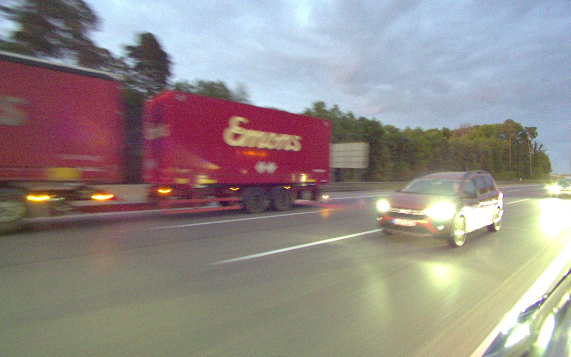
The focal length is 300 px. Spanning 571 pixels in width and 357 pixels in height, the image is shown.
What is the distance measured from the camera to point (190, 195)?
31.9ft

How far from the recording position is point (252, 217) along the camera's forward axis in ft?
32.8

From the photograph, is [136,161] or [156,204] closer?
[136,161]

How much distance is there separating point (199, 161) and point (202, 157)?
0.61ft

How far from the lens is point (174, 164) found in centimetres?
1015

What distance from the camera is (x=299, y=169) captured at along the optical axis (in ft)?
40.6

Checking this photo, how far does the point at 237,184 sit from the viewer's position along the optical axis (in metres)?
10.6

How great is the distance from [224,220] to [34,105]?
553 centimetres

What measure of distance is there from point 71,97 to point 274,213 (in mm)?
6983

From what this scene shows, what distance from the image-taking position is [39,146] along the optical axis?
7015mm

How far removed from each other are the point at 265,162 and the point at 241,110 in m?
2.07

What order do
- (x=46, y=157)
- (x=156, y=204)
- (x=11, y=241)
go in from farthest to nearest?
(x=156, y=204)
(x=46, y=157)
(x=11, y=241)

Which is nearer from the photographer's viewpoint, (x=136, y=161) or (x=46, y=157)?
(x=46, y=157)

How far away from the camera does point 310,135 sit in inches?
503

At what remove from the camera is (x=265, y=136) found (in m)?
11.3

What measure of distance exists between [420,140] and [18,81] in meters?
81.5

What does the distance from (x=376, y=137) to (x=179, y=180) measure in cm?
6163

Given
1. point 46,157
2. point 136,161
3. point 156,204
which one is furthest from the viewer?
point 156,204

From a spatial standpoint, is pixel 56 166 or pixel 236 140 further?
pixel 236 140

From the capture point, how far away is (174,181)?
10.1 meters

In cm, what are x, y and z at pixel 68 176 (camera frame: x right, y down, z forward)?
(-534, 3, 738)

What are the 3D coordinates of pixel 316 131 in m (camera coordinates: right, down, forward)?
(1.52, -1.85, 13.01)

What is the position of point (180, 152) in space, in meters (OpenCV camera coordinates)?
(-3.30, -0.70, 9.67)
